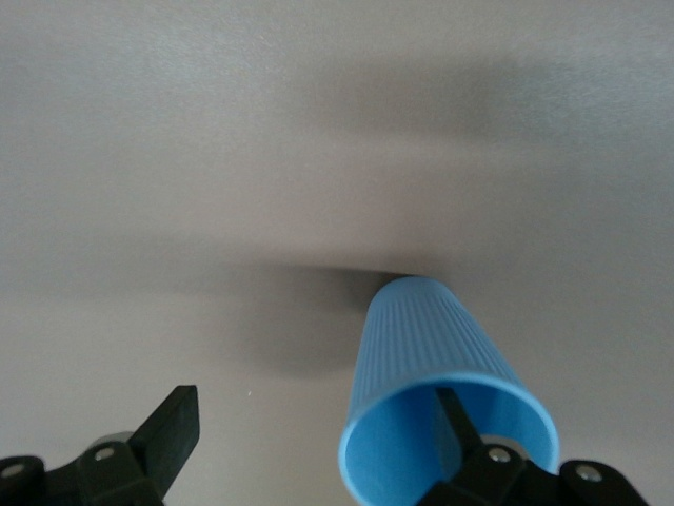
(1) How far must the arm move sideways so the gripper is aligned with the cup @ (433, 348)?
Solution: Right 4.5 centimetres.
